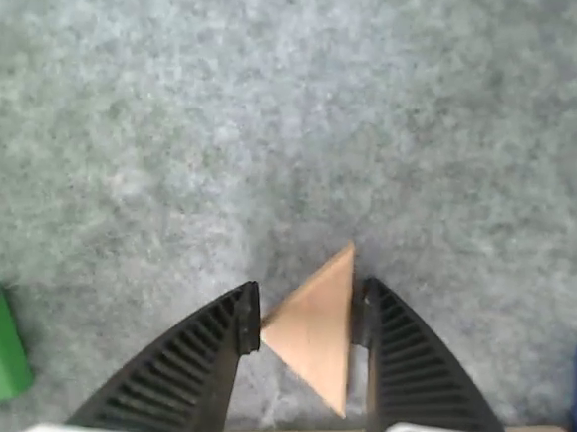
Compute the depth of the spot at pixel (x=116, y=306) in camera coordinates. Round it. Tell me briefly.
Close to 14 cm.
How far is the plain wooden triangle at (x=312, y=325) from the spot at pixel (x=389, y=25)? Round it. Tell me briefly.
About 8 cm.
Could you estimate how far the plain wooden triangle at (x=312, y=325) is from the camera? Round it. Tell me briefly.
The plain wooden triangle at (x=312, y=325) sits about 12 cm away.
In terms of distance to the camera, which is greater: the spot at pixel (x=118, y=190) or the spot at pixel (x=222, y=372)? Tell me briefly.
That would be the spot at pixel (x=118, y=190).
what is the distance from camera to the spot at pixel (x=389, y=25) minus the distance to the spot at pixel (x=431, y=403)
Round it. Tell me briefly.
Around 3 cm deeper.
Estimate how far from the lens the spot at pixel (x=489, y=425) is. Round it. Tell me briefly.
Roughly 8 cm.
